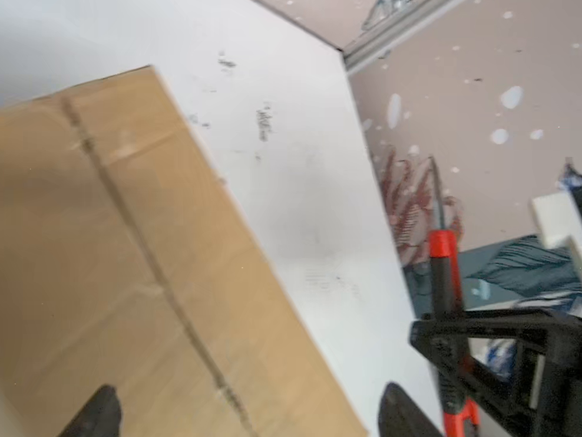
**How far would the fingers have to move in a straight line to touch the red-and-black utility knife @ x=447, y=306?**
21.4 centimeters

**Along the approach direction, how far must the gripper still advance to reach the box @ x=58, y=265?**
5.6 centimeters

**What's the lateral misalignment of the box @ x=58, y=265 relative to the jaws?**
left 6.8 centimeters

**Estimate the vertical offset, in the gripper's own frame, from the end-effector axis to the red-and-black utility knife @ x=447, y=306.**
down 10.1 centimeters

